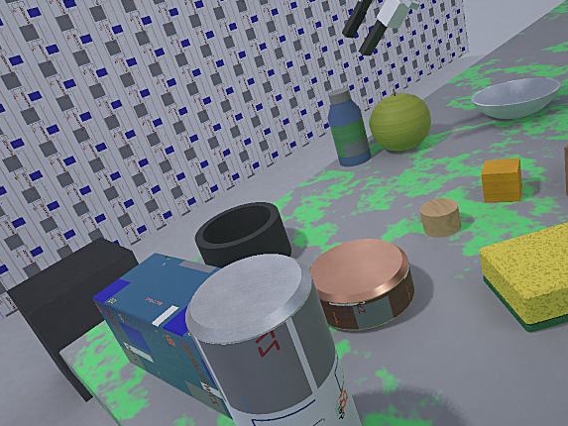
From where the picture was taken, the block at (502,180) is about 0.438 m away.
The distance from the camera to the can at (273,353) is 0.202 m.
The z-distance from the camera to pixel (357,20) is 0.510 m.
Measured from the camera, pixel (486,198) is 0.455 m away.
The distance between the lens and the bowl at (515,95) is 0.670 m.
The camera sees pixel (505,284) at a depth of 0.313 m.
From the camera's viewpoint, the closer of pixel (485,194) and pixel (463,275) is pixel (463,275).
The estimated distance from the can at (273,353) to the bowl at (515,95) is 0.633 m.
